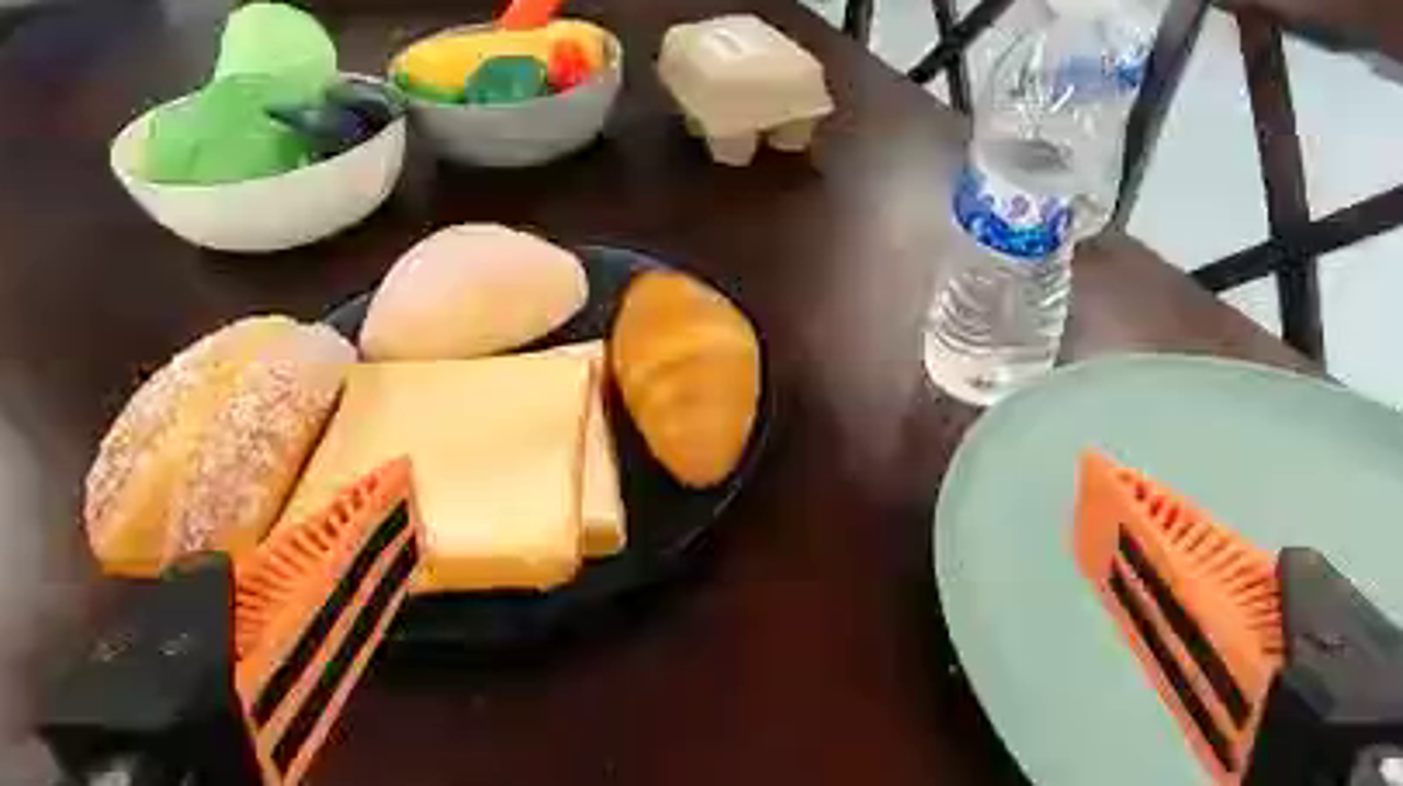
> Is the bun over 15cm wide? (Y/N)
N
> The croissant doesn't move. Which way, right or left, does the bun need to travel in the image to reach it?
right
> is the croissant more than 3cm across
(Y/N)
Y
